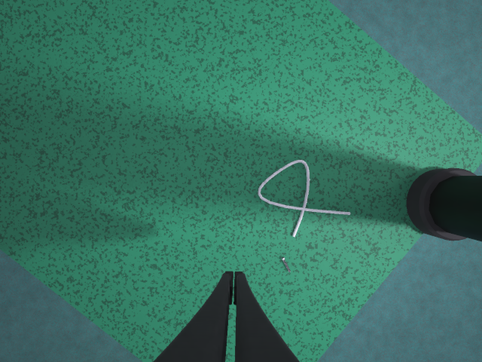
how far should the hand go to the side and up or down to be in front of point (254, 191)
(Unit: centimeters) right 2.4, up 5.8
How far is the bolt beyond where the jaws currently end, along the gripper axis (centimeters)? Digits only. 10.4
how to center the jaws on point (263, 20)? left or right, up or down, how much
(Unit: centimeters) right 3.6, up 27.8
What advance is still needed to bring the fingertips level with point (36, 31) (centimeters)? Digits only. 9.8
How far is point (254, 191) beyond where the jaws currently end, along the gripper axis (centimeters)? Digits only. 10.5
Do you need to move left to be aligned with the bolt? no
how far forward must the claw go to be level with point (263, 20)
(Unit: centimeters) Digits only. 10.0
